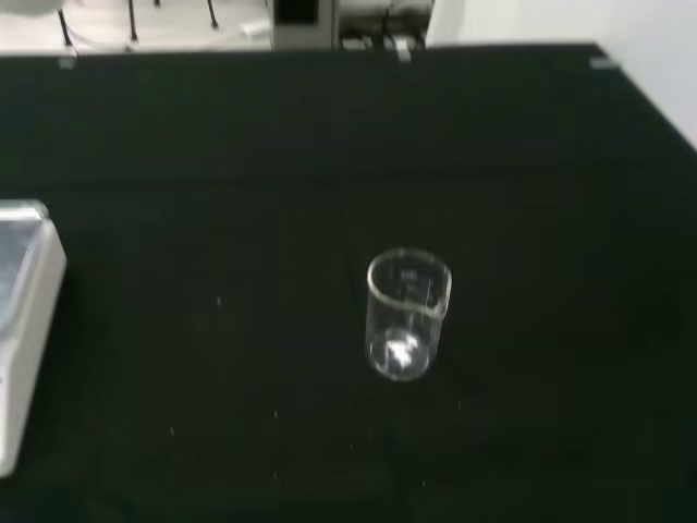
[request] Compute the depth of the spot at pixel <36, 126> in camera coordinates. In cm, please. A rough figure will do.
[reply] 83 centimeters
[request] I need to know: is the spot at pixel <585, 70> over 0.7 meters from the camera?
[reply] Yep
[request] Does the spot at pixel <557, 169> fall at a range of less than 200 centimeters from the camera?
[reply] Yep
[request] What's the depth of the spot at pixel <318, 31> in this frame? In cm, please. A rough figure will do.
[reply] 239 centimeters
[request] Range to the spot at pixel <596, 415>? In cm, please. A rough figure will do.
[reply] 56 centimeters
